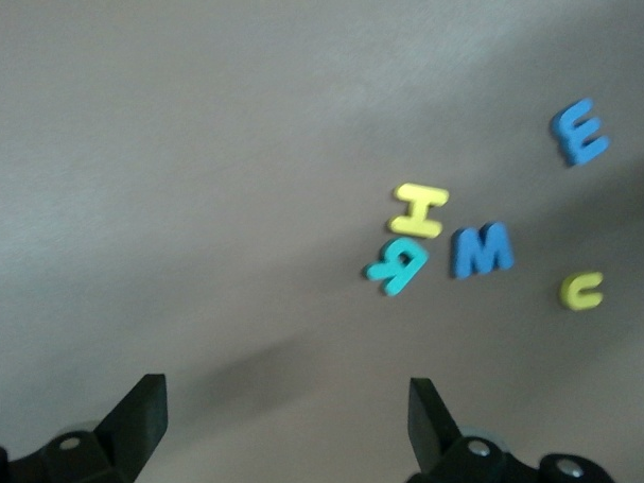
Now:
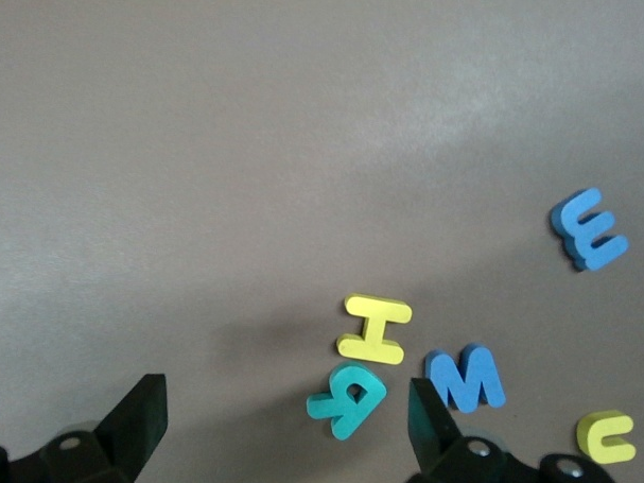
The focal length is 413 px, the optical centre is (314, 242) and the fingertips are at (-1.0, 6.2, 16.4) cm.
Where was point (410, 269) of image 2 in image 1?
[444, 164]
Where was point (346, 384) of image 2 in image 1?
[396, 254]
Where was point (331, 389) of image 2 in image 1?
[384, 257]
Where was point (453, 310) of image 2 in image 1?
[477, 196]
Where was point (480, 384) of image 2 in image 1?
[495, 252]
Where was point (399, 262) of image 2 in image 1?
[436, 159]
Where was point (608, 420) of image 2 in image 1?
[584, 277]
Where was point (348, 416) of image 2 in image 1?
[398, 277]
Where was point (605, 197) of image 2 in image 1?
[595, 105]
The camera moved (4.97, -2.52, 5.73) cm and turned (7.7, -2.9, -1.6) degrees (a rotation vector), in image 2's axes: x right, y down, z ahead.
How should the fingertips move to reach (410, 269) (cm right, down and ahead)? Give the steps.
Match in image 1: (444, 164)
Lens distortion: small
With the camera's turn undone = (444, 164) rotated by (-7.7, 2.9, 1.6) degrees = (467, 223)
Disparity in x = 467 − 410 = 57 px
Pixels from centre = 467 − 314 = 153 px
Depth = (focal length × move right − pixels from centre × move ahead) / disparity = (413 × 4.97 − 153 × 5.73) / 57 = (2052.61 − 876.69) / 57 = 1175.92 / 57 = 20.6 cm
Right of the camera = (x − centre x) × depth / focal length = (410 − 314) × 20.6 / 413 = 4.8 cm
Down from the camera = (y − centre y) × depth / focal length = (269 − 242) × 20.6 / 413 = 1.3 cm
Offset = (right, down, depth) − fingertips = (4.8, 1.3, 20.6) − (-1.0, 6.2, 16.4) = (5.8, -4.9, 4.2) cm
Is that point where the fingertips would close? no
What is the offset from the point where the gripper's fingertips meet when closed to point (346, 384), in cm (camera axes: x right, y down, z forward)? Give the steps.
Match in image 1: (396, 254)
Lens distortion: small
With the camera's turn undone = (396, 254) rotated by (-7.7, 2.9, 1.6) degrees = (418, 313)
Disparity in x = 418 − 346 = 72 px
Pixels from centre = 418 − 314 = 104 px
Depth = (focal length × move right − pixels from centre × move ahead) / disparity = (413 × 4.97 − 104 × 5.73) / 72 = (2052.61 − 595.92) / 72 = 1456.69 / 72 = 20.2 cm
Right of the camera = (x − centre x) × depth / focal length = (346 − 314) × 20.2 / 413 = 1.6 cm
Down from the camera = (y − centre y) × depth / focal length = (384 − 242) × 20.2 / 413 = 6.9 cm
Offset = (right, down, depth) − fingertips = (1.6, 6.9, 20.2) − (-1.0, 6.2, 16.4) = (2.6, 0.7, 3.8) cm
Is that point where the fingertips would close? no
